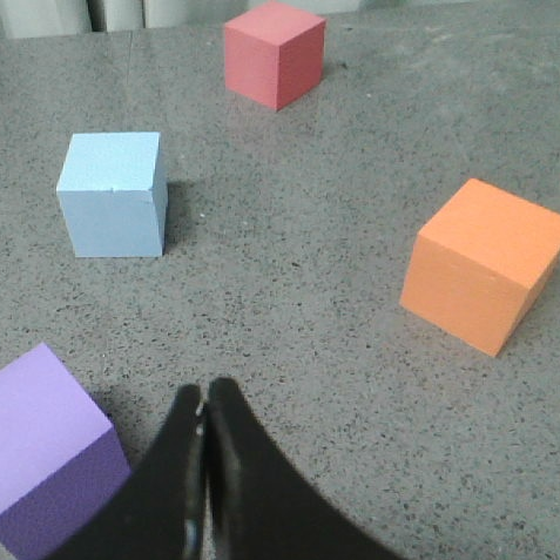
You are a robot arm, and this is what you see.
Ranking the objects by how close they appear to the image's bottom edge, closest first, does the pink cube at pixel (272,41) rank above the purple cube at pixel (33,454)?
No
Which of the pink cube at pixel (272,41) or the orange cube at pixel (484,257) would a right-to-left scan of the image pass over second?
The pink cube
Suppose an object were set at the exact midpoint of the purple cube at pixel (33,454) and the pink cube at pixel (272,41). Would it show up left of the purple cube at pixel (33,454) in the image?
No
In the camera view, which side of the orange cube at pixel (484,257), right or left, faces away from the gripper?
Right
Would the purple cube at pixel (33,454) need a longer hook than the pink cube at pixel (272,41) to pull it in to the camera?
No
